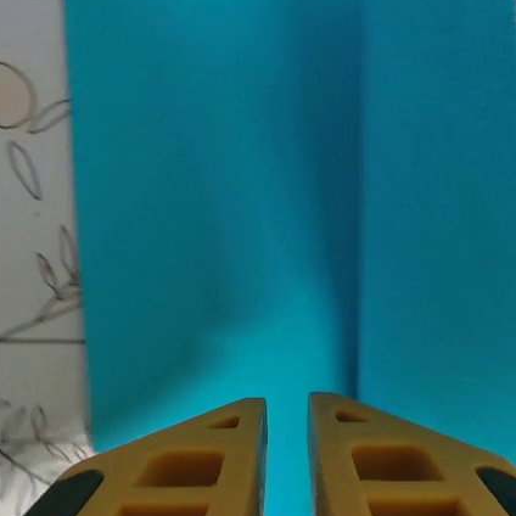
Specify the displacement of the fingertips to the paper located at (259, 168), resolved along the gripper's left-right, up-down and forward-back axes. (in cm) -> For the tool tip to get to the paper located at (259, 168), move it 0.6 centimetres to the left, 4.2 centimetres up and 2.9 centimetres forward.
